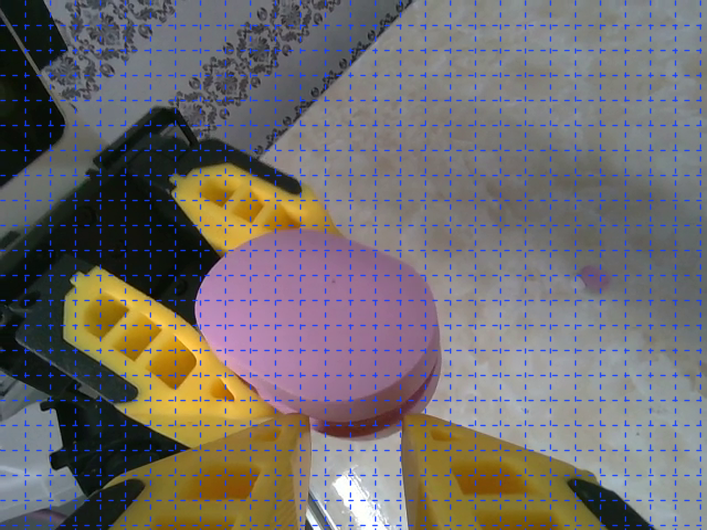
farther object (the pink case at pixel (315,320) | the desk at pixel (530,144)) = desk
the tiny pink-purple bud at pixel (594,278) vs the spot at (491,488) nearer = spot at (491,488)
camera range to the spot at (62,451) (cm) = 29.6
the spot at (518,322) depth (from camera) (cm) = 35.6
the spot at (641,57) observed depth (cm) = 40.4
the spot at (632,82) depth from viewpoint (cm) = 39.8
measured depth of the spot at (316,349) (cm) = 9.0
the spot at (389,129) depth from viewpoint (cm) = 50.2
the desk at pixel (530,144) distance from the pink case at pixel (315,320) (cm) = 39.3
